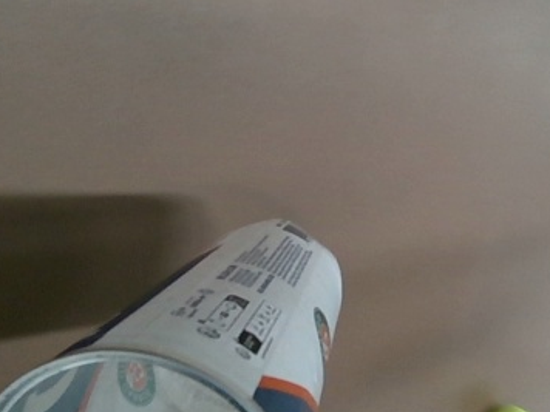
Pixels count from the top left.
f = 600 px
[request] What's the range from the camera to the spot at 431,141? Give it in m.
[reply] 0.48
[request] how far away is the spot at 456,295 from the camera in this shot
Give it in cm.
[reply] 59
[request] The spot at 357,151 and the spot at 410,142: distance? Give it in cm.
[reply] 6
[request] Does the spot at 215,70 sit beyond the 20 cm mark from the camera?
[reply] Yes
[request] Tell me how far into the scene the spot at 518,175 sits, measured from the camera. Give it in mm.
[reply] 587
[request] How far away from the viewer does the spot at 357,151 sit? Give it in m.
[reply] 0.43
